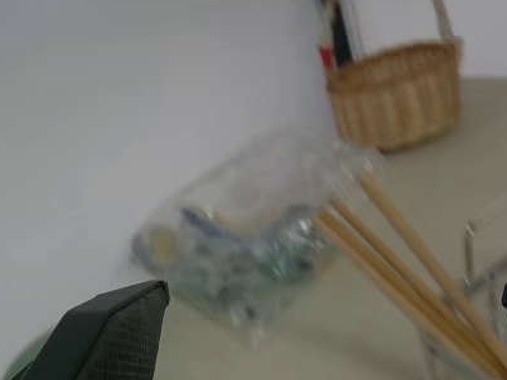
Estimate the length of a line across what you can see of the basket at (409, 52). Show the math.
True span ≈ 20.3 cm
Edges: (320, 52), (459, 52)
Apparent span = 459 - 320 = 139 px
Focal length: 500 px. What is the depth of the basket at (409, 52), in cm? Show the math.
Depth = focal length × true span / apparent span = 500 × 20.3 / 139 = 73.0 cm
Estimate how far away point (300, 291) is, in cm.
55.0
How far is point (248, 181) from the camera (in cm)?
63.2
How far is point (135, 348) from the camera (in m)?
0.084
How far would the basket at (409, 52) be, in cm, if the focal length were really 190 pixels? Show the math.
Depth = focal length × true span / apparent span = 190 × 20.3 / 139 = 27.7 cm
